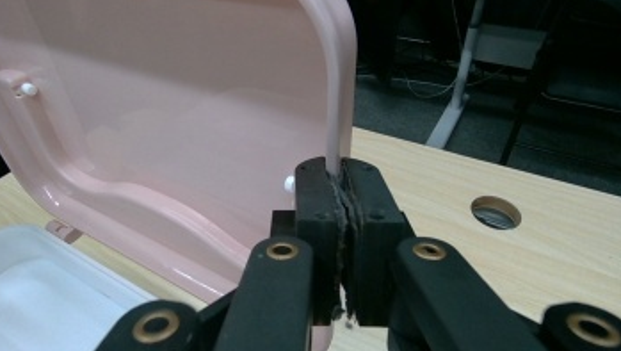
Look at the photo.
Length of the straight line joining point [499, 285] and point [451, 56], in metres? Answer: 1.827 m
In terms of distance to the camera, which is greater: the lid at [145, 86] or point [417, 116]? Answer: point [417, 116]
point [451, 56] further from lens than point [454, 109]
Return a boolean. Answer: true
